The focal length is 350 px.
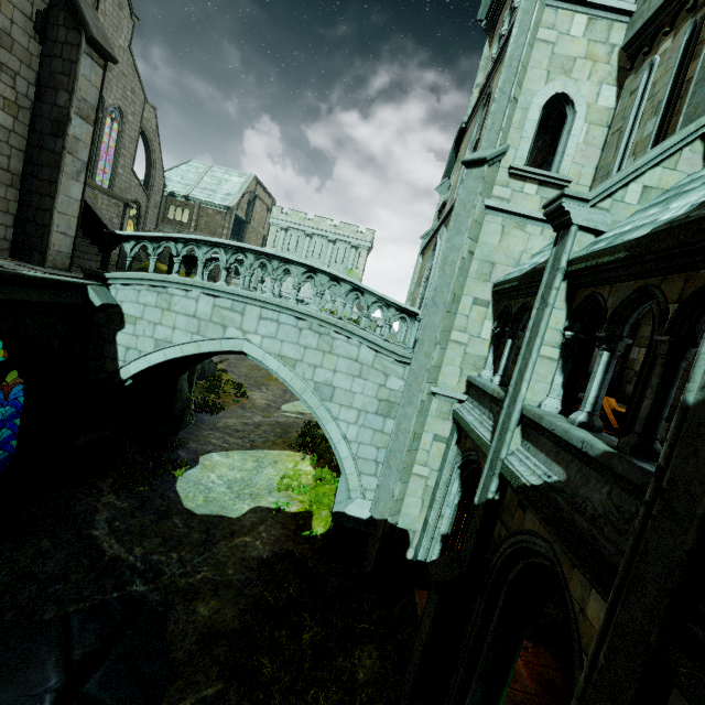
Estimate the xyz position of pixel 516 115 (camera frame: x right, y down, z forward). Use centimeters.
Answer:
(392, -569, 845)

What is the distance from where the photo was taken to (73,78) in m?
9.12

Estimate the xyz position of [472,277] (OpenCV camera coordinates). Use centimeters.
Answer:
(299, -189, 883)

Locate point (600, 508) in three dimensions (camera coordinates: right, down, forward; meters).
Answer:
(2.61, 1.64, 3.70)

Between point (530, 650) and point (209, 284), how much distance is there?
12.2 metres

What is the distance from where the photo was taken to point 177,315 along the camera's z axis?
9633 millimetres

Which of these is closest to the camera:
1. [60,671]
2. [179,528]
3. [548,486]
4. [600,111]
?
[548,486]

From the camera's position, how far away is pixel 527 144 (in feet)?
27.8

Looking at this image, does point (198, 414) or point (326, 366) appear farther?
point (198, 414)

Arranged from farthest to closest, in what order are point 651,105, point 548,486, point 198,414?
point 198,414
point 651,105
point 548,486

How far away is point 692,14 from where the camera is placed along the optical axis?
6352 mm

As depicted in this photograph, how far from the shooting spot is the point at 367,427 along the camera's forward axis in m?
9.59

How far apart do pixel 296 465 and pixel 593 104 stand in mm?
14424

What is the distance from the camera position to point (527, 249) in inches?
342

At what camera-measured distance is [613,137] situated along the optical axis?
7.92 metres

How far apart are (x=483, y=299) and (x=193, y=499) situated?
10.7m

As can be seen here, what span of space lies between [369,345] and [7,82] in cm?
1093

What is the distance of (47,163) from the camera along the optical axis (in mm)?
9359

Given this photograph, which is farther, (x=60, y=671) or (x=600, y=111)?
(x=600, y=111)

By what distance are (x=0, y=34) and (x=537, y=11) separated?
12.4 meters

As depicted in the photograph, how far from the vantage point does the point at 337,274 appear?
9.34 meters

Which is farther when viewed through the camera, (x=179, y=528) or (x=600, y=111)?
(x=179, y=528)

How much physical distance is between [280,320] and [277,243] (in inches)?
1618
